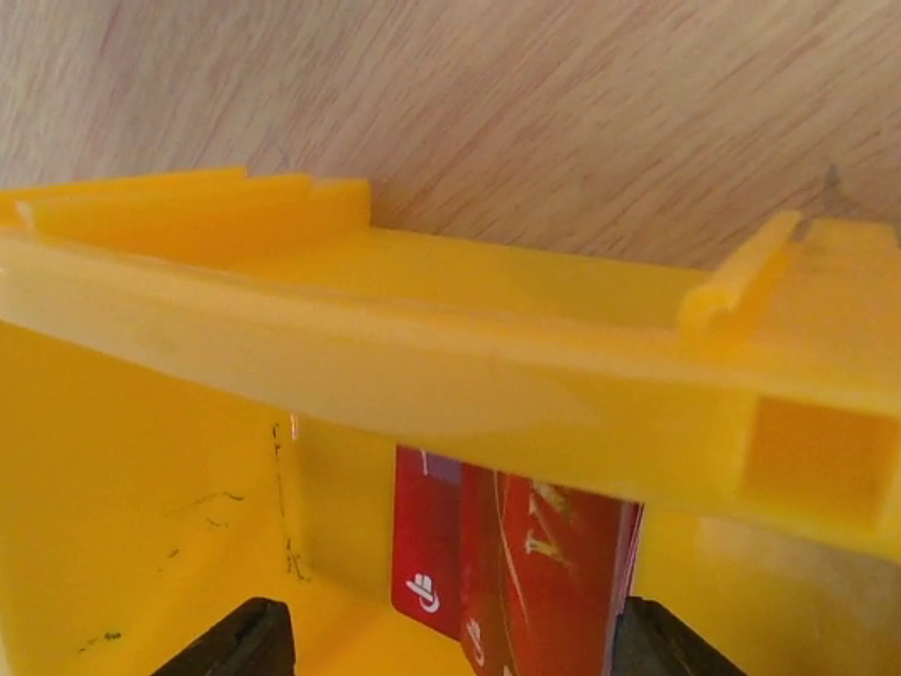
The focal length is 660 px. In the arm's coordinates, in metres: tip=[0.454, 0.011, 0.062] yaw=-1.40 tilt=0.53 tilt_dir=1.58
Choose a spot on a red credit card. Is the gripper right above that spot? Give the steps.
Red credit card: pixel (425, 590)
Where the gripper would land: (575, 492)
Error right in the picture ~ -0.035 m
Error up in the picture ~ -0.036 m
Picture right, in the arm's axes = (cos(yaw), sin(yaw)) = (cos(-1.40), sin(-1.40)) = (0.170, -0.985)
Picture up, in the arm's axes = (-sin(yaw), cos(yaw)) = (0.985, 0.170)
Move = error right * picture right + error up * picture up = -0.035 * (0.170, -0.985) + (-0.036) * (0.985, 0.170) = (-0.041, 0.028) m
Goal = tip + move = (0.454, 0.011) + (-0.041, 0.028) = (0.413, 0.039) m
Length of the move = sqrt((-0.041)**2 + 0.028**2) = 0.050 m
Lined up (within 0.02 m)? 0.050 >= 0.02, so no
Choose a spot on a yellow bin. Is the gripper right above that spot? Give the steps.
Yellow bin: pixel (98, 435)
Where the gripper would land: (575, 492)
Error right in the picture ~ -0.073 m
Error up in the picture ~ 0.016 m
Picture right, in the arm's axes = (cos(yaw), sin(yaw)) = (cos(-1.40), sin(-1.40)) = (0.170, -0.985)
Picture up, in the arm's axes = (-sin(yaw), cos(yaw)) = (0.985, 0.170)
Move = error right * picture right + error up * picture up = -0.073 * (0.170, -0.985) + 0.016 * (0.985, 0.170) = (0.003, 0.075) m
Goal = tip + move = (0.454, 0.011) + (0.003, 0.075) = (0.457, 0.086) m
Length of the move = sqrt(0.003**2 + 0.075**2) = 0.075 m
Lined up (within 0.02 m)? 0.075 >= 0.02, so no
